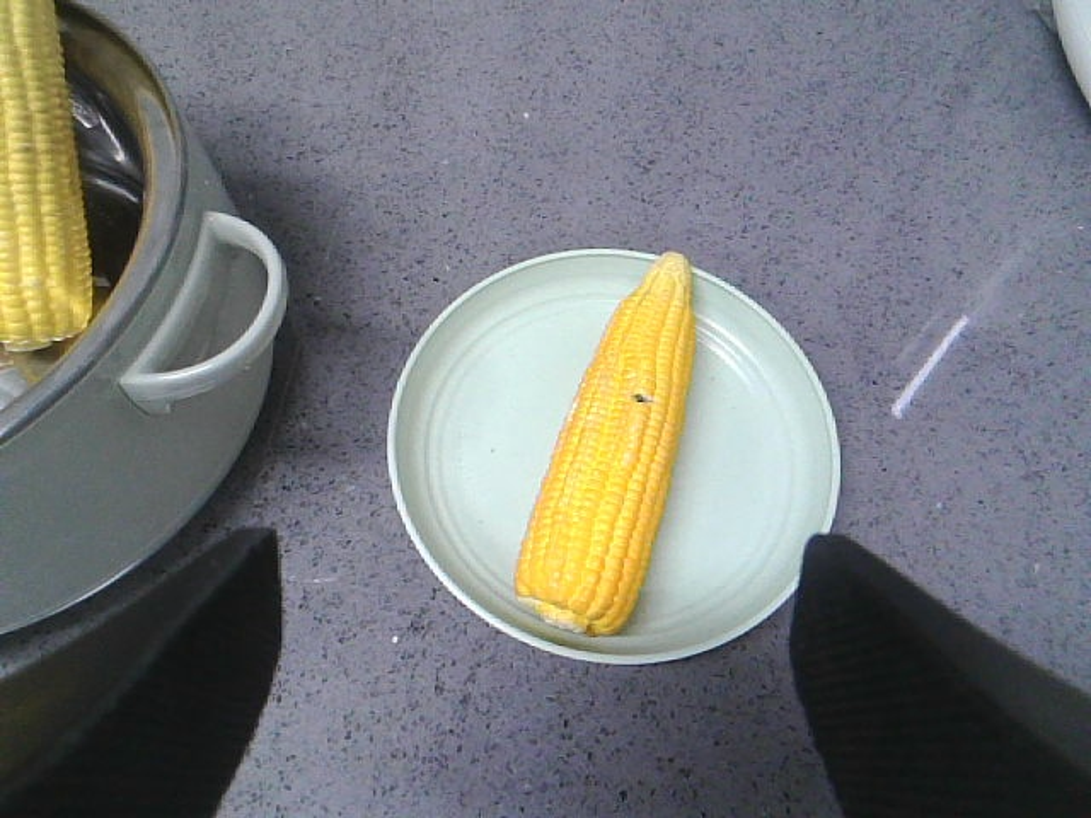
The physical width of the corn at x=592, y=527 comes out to 4.6 cm.
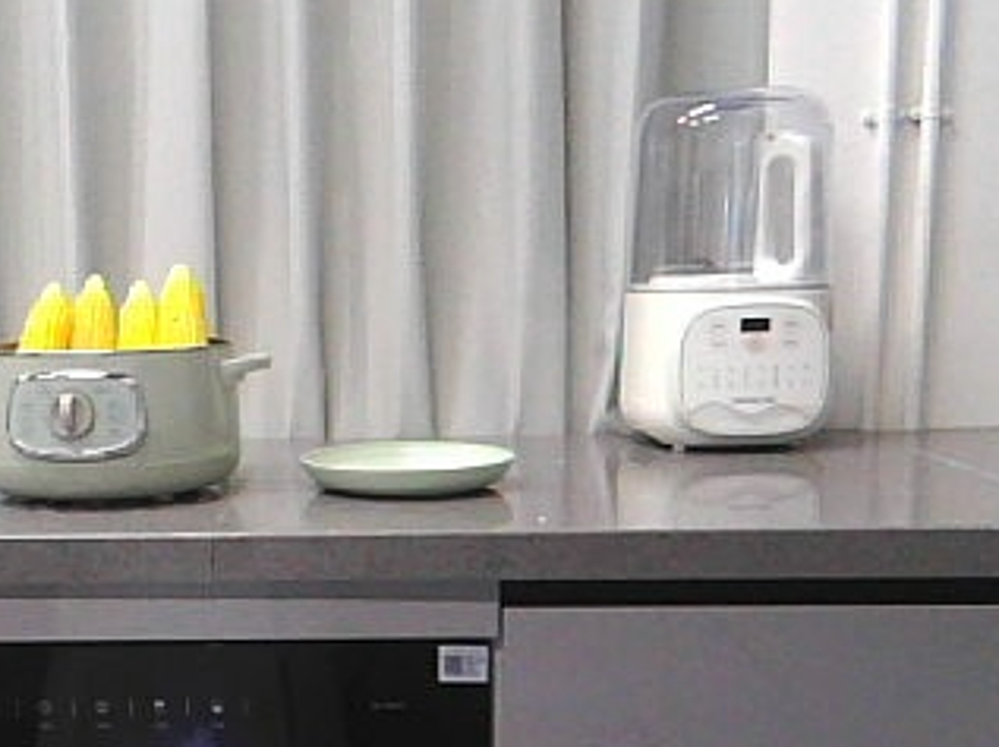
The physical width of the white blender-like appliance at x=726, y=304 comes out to 20.9 cm.
